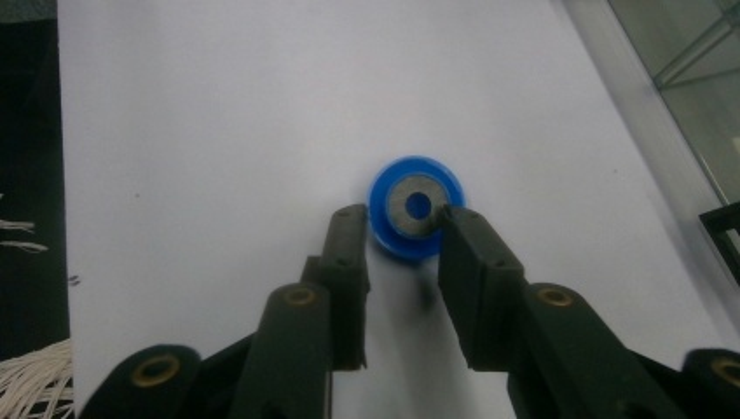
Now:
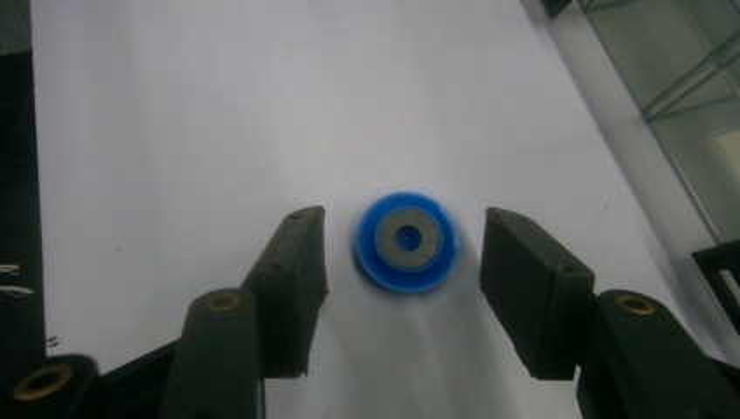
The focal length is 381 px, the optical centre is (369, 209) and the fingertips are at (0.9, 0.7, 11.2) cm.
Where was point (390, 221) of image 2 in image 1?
[401, 188]
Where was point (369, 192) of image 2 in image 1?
[381, 156]
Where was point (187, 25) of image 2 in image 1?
out of view
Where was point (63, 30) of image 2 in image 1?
out of view
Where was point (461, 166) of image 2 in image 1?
[473, 130]
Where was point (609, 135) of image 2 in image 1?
[621, 102]
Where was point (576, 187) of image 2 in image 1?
[587, 151]
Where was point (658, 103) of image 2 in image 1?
[669, 71]
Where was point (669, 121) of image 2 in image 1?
[680, 90]
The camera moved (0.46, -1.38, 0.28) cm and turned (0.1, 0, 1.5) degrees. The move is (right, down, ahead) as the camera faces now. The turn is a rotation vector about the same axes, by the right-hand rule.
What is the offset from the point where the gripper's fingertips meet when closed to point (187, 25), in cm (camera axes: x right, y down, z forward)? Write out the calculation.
Same point in image 1: out of view, so can't triangulate
Estimated depth ≈ 13.8 cm
Right of the camera = (x − centre x) × depth ÷ focal length = (187 − 369) × 13.8 ÷ 381 = -6.6 cm
Down from the camera = (y − centre y) × depth ÷ focal length = (25 − 209) × 13.8 ÷ 381 = -6.7 cm
From the fingertips = (right, down, depth) − fingertips = (-6.6, -6.7, 13.8) − (0.9, 0.7, 11.2) = (-7.5, -7.4, 2.6) cm
Is that point where the fingertips would close? no
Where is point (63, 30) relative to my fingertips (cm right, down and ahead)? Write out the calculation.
Same point in image 1: out of view, so can't triangulate
Estimated depth ≈ 13.6 cm
Right of the camera = (x − centre x) × depth ÷ focal length = (63 − 369) × 13.6 ÷ 381 = -10.9 cm
Down from the camera = (y − centre y) × depth ÷ focal length = (30 − 209) × 13.6 ÷ 381 = -6.4 cm
From the fingertips = (right, down, depth) − fingertips = (-10.9, -6.4, 13.6) − (0.9, 0.7, 11.2) = (-11.8, -7.1, 2.4) cm
Is that point where the fingertips would close? no
